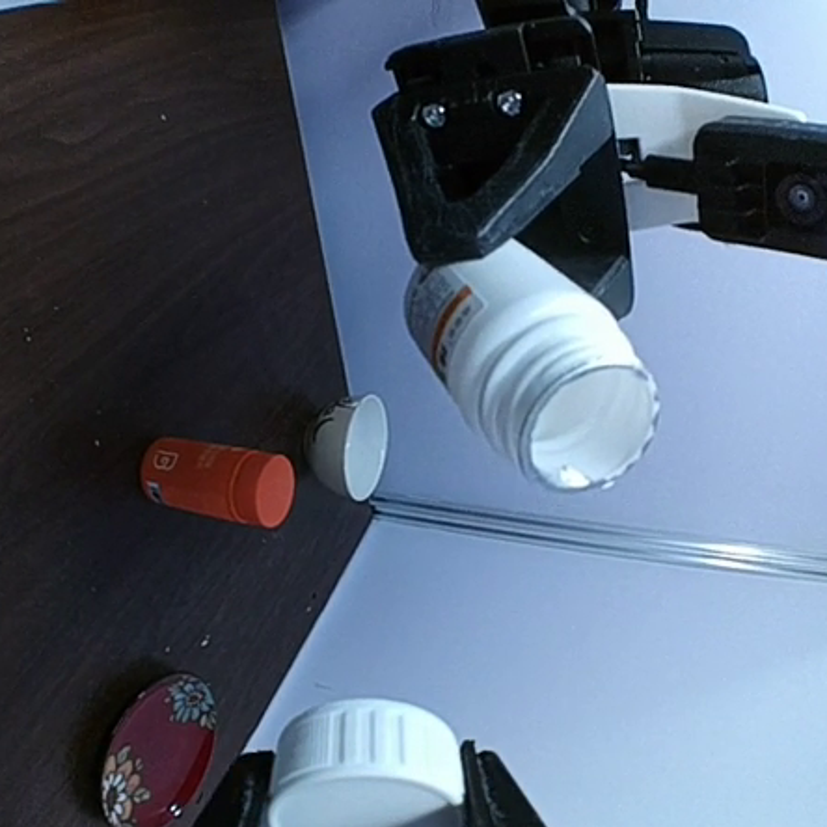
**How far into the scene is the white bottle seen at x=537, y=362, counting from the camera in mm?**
93 mm

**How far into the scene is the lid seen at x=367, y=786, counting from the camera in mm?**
74 mm

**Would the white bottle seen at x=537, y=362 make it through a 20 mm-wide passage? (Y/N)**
N

